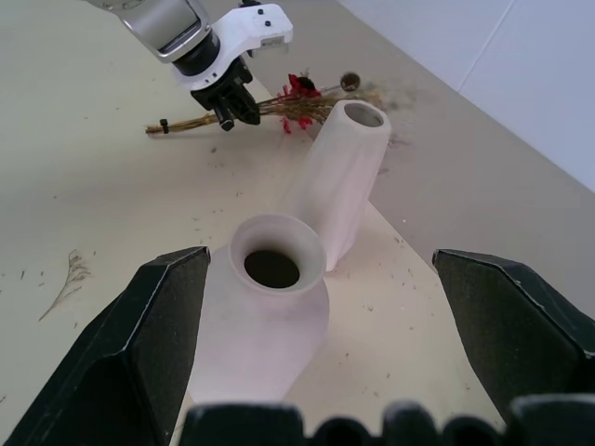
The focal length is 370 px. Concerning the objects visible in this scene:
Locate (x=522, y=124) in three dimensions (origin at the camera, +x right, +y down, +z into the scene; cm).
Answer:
(38.3, -16.4, 61.4)

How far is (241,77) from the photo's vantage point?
0.374m

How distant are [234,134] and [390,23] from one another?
50.0 cm

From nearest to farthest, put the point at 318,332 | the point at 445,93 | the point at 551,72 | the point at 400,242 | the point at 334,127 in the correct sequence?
the point at 318,332 → the point at 334,127 → the point at 400,242 → the point at 551,72 → the point at 445,93

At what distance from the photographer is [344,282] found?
343 mm

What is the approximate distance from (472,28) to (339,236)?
0.539 metres

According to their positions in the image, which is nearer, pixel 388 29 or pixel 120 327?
pixel 120 327

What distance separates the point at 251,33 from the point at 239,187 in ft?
0.487

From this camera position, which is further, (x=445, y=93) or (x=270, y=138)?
(x=445, y=93)

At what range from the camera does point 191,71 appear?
13.18 inches

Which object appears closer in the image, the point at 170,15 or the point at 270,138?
the point at 170,15

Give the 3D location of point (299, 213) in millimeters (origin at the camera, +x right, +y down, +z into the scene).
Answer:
(5, -7, 303)

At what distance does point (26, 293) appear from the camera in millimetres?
265

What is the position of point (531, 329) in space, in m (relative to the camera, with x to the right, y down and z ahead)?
(0.043, 0.020, 0.066)

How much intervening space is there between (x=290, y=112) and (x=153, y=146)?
172 millimetres

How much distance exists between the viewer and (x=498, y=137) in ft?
2.089

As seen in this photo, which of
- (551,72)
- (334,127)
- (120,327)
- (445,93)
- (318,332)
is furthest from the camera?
(445,93)

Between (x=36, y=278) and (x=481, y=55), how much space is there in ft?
2.324

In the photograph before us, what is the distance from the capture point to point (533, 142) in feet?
1.997

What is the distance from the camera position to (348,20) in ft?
2.836

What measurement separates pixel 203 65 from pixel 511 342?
13.16 inches

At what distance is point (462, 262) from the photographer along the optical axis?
3.54 inches

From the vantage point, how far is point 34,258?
11.19 inches
